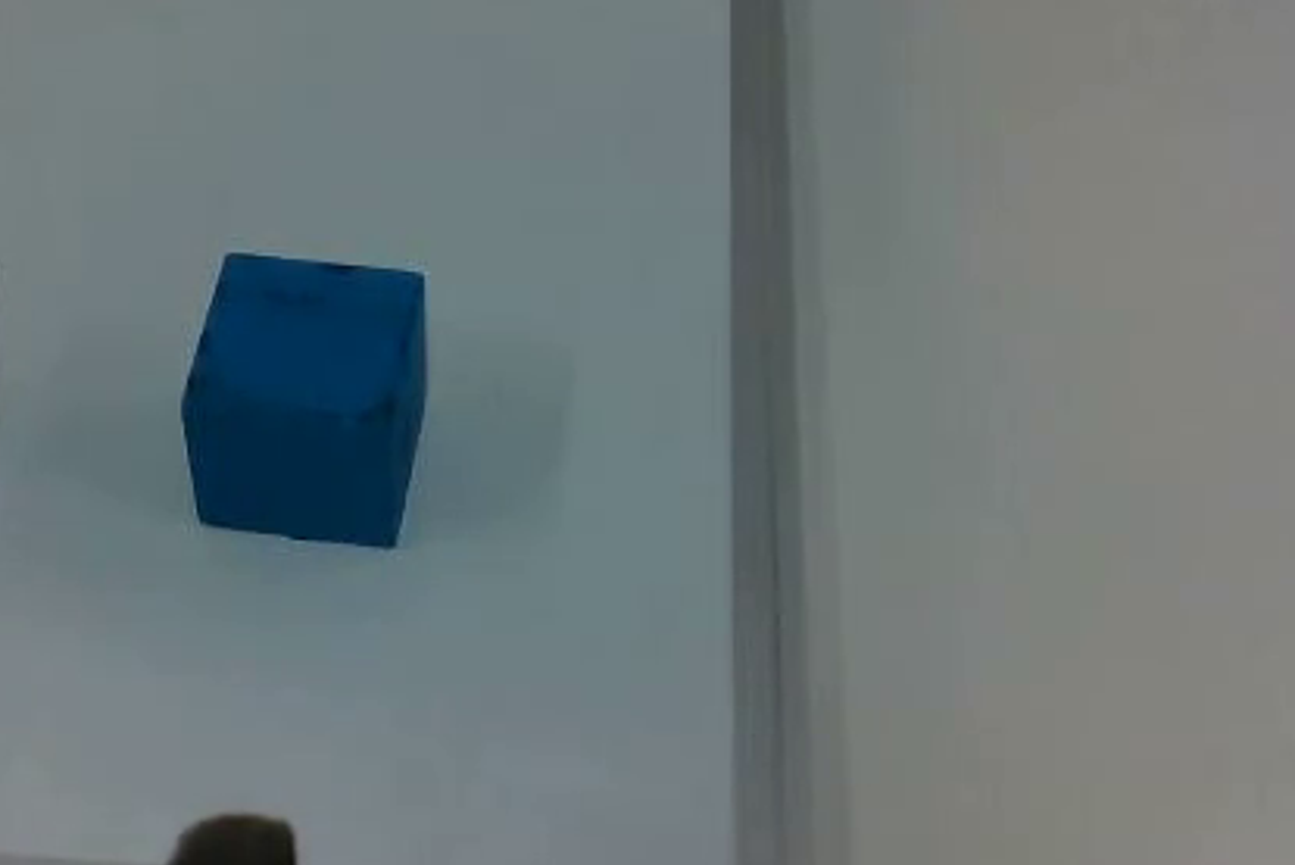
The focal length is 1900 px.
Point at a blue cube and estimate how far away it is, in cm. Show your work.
Position in the image: (307, 382)
Opposite edges: (289, 534), (318, 264)
Apparent size = sqrt((318 - 289)**2 + (534 - 264)**2) = 272 px
True size ~ 6.6 cm
Distance = focal length * true size / apparent size = 1900 * 6.6 / 272 = 46.1 cm
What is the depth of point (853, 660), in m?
0.44
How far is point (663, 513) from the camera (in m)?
0.47
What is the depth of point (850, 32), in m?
0.59
